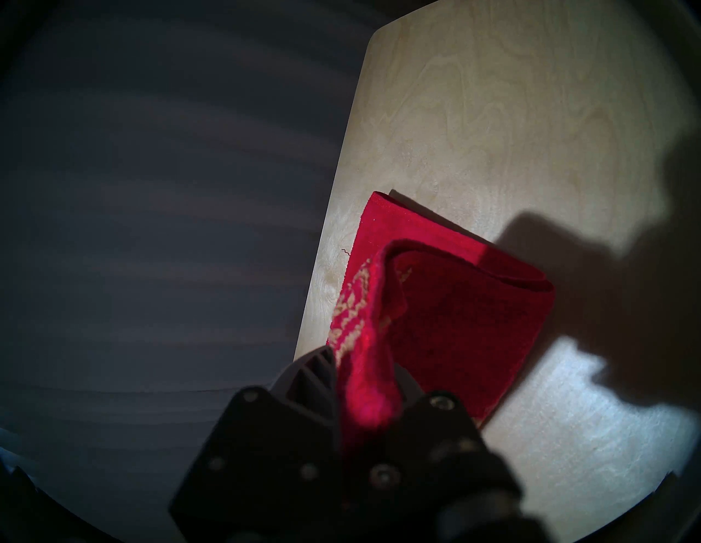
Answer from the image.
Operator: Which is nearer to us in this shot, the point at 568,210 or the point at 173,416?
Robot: the point at 568,210
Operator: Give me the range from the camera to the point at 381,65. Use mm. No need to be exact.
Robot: 282 mm
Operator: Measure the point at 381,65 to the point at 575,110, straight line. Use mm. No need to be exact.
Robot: 235 mm
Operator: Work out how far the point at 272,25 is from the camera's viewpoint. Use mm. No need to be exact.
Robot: 619 mm
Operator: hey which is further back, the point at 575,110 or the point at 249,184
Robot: the point at 249,184
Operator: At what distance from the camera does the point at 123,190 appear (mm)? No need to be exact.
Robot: 633 mm
